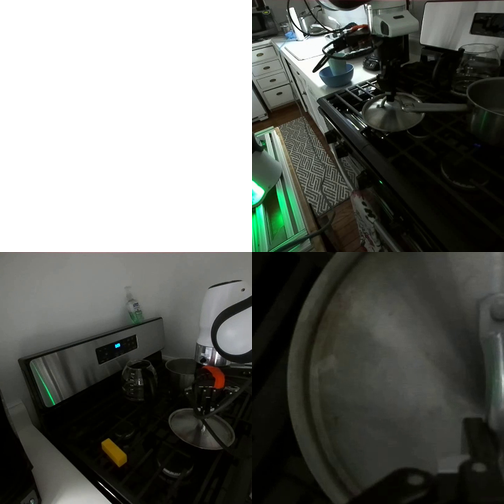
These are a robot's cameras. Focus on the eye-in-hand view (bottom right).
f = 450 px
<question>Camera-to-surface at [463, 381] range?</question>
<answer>The depth is 18.2 centimeters.</answer>
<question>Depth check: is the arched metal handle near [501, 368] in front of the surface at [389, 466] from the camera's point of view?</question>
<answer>yes</answer>
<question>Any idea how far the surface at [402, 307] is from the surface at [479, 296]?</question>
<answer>Straight line: 3.2 centimeters.</answer>
